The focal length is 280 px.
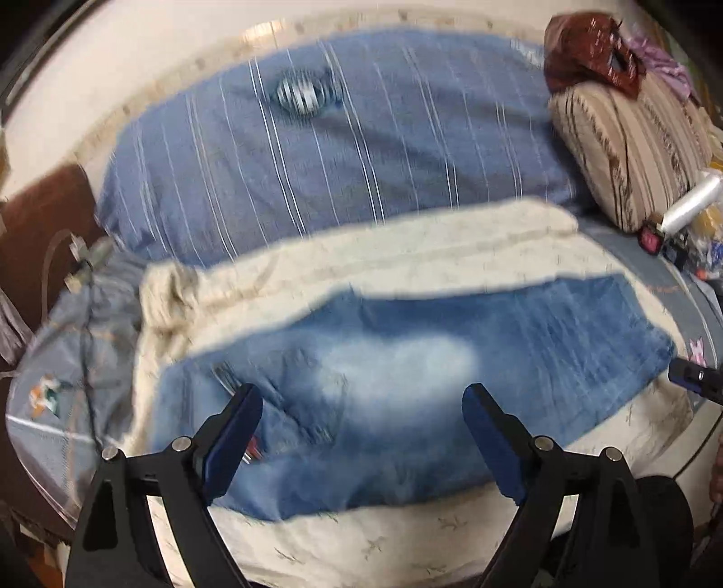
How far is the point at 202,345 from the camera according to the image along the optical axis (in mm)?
369

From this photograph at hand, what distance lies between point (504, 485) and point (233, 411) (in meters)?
0.094

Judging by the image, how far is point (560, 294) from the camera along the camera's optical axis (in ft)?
0.884

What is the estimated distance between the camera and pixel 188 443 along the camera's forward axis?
2.58 inches

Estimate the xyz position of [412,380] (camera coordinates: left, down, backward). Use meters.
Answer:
(-0.049, 0.066, -0.253)

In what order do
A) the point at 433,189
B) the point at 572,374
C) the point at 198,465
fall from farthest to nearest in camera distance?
the point at 433,189 → the point at 572,374 → the point at 198,465

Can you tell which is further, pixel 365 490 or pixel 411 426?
pixel 411 426

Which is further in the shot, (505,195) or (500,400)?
(505,195)

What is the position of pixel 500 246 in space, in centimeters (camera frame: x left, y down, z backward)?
(-22.2, -10.1, -39.0)

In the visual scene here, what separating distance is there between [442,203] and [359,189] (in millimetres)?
163

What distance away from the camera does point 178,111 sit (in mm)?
385

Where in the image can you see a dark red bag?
(583, 54)

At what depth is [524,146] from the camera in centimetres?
44.7

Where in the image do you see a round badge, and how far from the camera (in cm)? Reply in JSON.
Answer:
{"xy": [302, 95], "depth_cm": 40.3}

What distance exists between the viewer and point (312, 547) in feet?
0.553

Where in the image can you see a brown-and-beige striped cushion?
(633, 149)

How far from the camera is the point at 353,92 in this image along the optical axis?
0.408 m

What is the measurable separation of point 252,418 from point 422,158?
0.516 meters

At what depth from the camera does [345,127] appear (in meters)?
0.434

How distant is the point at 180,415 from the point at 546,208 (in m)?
0.655
